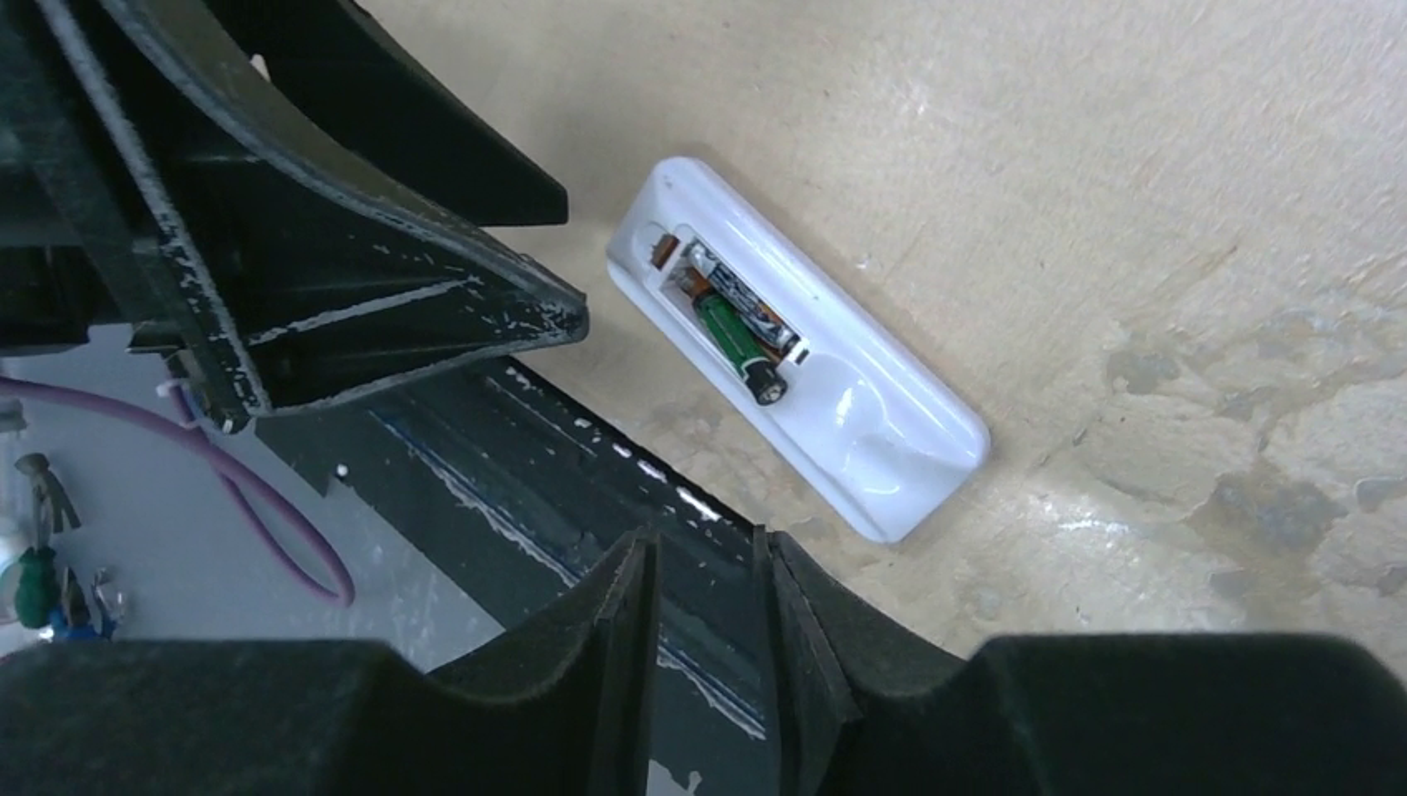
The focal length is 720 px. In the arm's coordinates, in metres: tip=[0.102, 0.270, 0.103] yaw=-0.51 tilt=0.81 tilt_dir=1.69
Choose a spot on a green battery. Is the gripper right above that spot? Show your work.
Green battery: at (720, 319)
Where the gripper would land: (838, 461)
Gap right in the image: about -0.038 m
Gap up in the image: about 0.039 m
Image right, in the arm's axes = (cos(yaw), sin(yaw)) = (cos(-0.51), sin(-0.51)) = (0.873, -0.488)
Image up, in the arm's axes = (-sin(yaw), cos(yaw)) = (0.488, 0.873)
Move = gap right * image right + gap up * image up = -0.038 * (0.873, -0.488) + 0.039 * (0.488, 0.873) = (-0.014, 0.053) m
Goal = tip + move = (0.102, 0.270) + (-0.014, 0.053) = (0.088, 0.323) m
Length of the move = sqrt((-0.014)^2 + 0.053^2) = 0.055 m
Lined up (within 0.02 m)? 0.055 >= 0.02, so no
